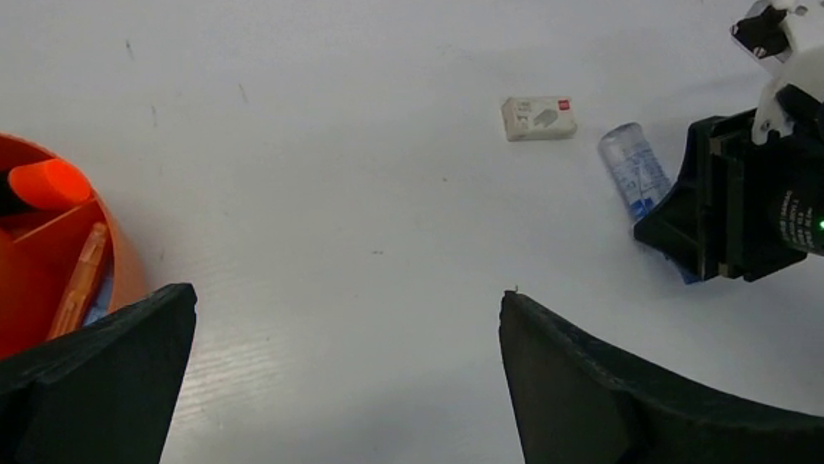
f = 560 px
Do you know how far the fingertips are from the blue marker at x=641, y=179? I estimate 0.354 m.
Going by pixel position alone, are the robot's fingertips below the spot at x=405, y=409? No.
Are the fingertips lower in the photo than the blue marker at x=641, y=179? Yes.
